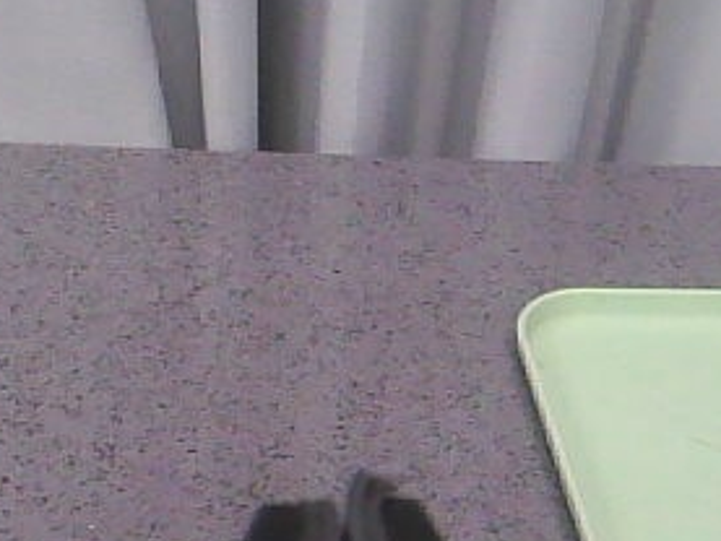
1000 mm — is the spot at pixel (610,331) closer than that to the camera?
A) Yes B) No
Answer: A)
Camera distance of the spot at pixel (514,425)?
A) 75 mm B) 139 mm C) 470 mm D) 255 mm
Answer: C)
What is the direct line distance between the spot at pixel (417,29) and the spot at pixel (610,331)?
A) 324 mm B) 517 mm C) 203 mm
Answer: C)
what is distance of the spot at pixel (636,399) to the camera
A) 100 mm B) 484 mm C) 1064 mm D) 221 mm
Answer: B)
Which of the spot at pixel (680,300) and the spot at pixel (417,29) is at the front, depth-wise?
A) the spot at pixel (680,300) B) the spot at pixel (417,29)
Answer: A)
